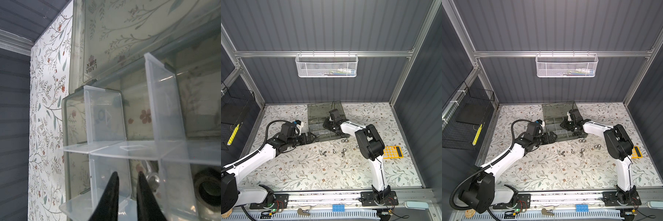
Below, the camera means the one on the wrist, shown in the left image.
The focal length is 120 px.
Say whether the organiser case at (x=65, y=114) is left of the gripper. yes
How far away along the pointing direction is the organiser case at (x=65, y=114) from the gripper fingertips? 95 millimetres
